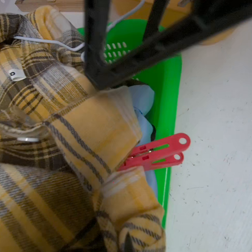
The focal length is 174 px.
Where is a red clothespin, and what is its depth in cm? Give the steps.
Position in the image: (157, 151)
Edges: (150, 142), (159, 168)
Size in the image = √((159 - 150)² + (168 - 142)²) = 28 px
Actual size ≈ 1.9 cm
Distance from the camera = focal length × actual size / size in the image = 174 × 1.9 / 28 = 11.8 cm
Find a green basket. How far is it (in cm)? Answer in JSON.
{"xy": [171, 98], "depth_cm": 16.8}
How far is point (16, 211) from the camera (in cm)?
9.0
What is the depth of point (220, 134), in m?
0.230
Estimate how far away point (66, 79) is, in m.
0.171
